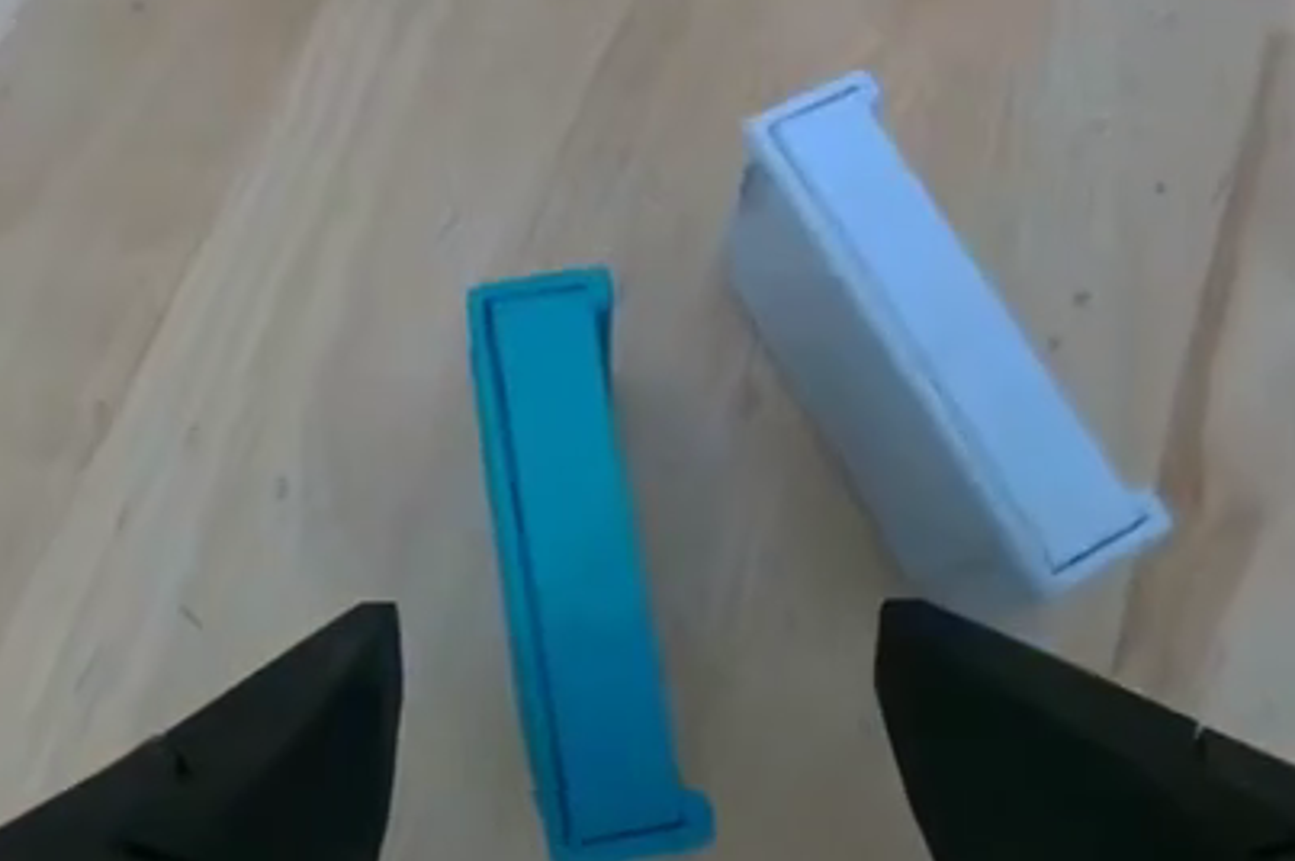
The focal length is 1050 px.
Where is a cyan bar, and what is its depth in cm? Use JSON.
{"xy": [580, 573], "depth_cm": 10.6}
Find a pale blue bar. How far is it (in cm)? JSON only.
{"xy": [939, 393], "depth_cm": 10.6}
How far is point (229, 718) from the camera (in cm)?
7.8
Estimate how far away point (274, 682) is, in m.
0.085
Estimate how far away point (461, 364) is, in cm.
14.7
